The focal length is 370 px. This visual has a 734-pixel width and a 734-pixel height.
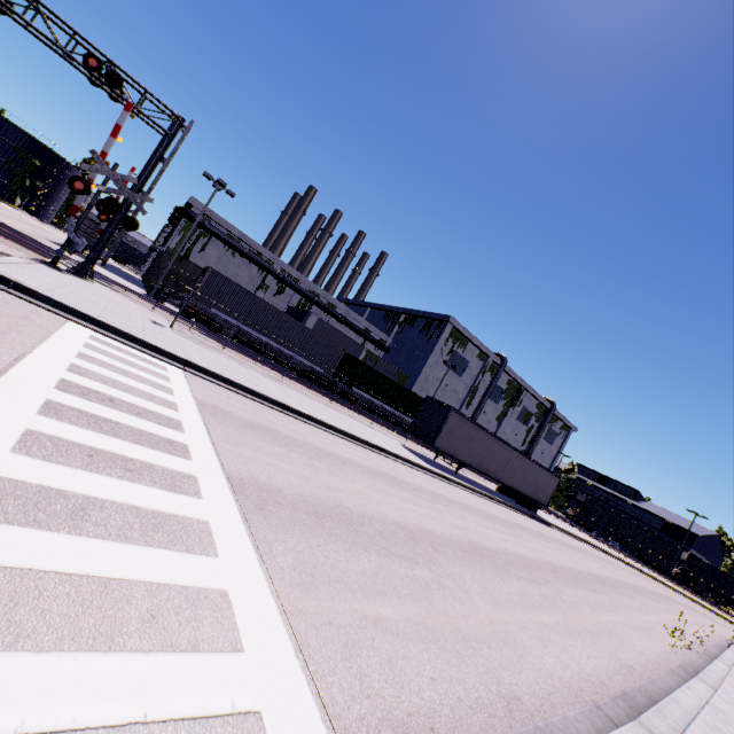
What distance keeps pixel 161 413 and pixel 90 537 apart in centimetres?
385

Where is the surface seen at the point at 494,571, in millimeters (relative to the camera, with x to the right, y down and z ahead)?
(2891, 4628, 8297)

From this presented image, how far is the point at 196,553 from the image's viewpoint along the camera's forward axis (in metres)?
3.46

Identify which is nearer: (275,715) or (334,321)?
(275,715)

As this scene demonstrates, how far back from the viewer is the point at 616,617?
10.6m

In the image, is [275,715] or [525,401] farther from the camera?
[525,401]

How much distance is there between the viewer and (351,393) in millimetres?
36031

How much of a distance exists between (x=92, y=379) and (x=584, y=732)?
830 cm

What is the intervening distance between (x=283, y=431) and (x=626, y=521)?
5679 cm

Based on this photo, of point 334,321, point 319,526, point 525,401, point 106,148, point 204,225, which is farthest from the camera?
point 525,401

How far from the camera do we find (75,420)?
4.62 meters

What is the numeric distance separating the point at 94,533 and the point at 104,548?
0.19 meters

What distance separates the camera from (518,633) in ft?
18.7

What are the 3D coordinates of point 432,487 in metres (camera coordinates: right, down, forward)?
(2.75, 5.05, 15.33)

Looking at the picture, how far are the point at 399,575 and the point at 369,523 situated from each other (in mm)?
1524

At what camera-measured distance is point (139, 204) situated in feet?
56.0

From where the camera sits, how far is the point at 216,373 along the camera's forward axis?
1183cm

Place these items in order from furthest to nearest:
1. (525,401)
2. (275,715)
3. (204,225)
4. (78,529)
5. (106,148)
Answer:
1. (525,401)
2. (204,225)
3. (106,148)
4. (78,529)
5. (275,715)

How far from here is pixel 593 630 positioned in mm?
8086

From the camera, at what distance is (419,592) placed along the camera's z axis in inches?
205

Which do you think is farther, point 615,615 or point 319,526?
point 615,615

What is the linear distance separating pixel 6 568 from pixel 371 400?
31983mm

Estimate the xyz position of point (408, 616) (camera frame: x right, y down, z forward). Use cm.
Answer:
(50, 300, 442)
